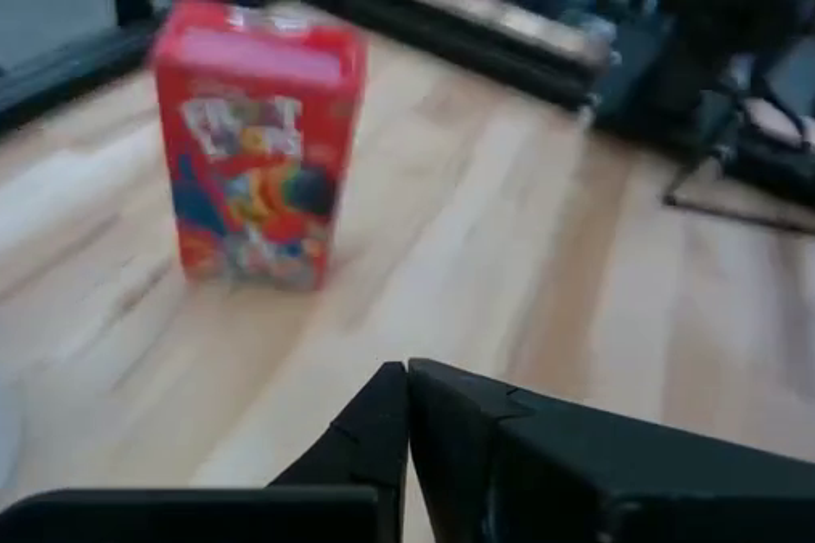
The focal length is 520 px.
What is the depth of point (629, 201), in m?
0.382
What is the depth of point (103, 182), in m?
0.323
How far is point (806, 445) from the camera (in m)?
0.264
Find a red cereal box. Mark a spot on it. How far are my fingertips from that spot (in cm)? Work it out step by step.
Where the fingertips would meet: at (405, 384), depth ~ 11.0 cm
Red cereal box: at (258, 142), depth ~ 20.6 cm
Forward = object depth - fingertip depth = 20.6 - 11.0 = 9.6 cm
Right of the fingertips ~ -4.9 cm
Down from the fingertips ~ -7.9 cm
Total distance = sqrt(forward**2 + right**2 + down**2) = sqrt(9.6**2 + (-4.9)**2 + (-7.9)**2) = 13.4 cm
